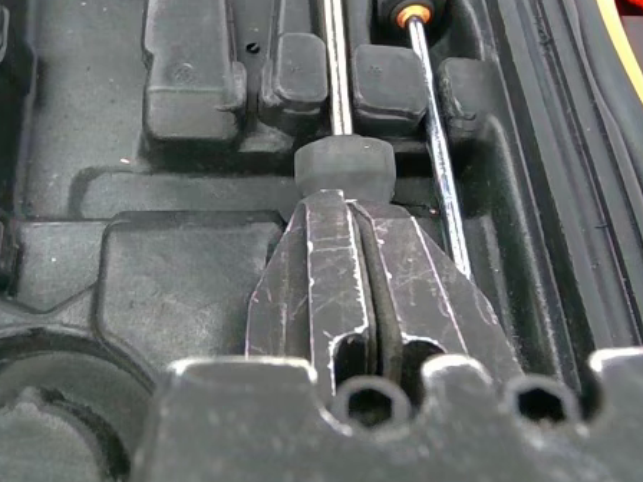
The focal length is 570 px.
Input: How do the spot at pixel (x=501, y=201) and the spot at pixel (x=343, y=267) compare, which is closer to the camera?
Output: spot at pixel (x=343, y=267)
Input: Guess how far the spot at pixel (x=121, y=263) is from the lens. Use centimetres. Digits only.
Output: 10.2
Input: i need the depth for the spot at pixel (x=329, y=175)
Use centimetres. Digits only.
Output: 10.1
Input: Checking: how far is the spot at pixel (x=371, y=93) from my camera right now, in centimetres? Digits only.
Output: 12.0
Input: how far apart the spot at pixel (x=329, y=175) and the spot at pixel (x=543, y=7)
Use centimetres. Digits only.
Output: 7.2
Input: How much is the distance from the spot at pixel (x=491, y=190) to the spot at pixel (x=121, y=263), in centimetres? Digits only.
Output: 7.8
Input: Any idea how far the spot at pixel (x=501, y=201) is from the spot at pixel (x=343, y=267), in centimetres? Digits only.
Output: 6.3
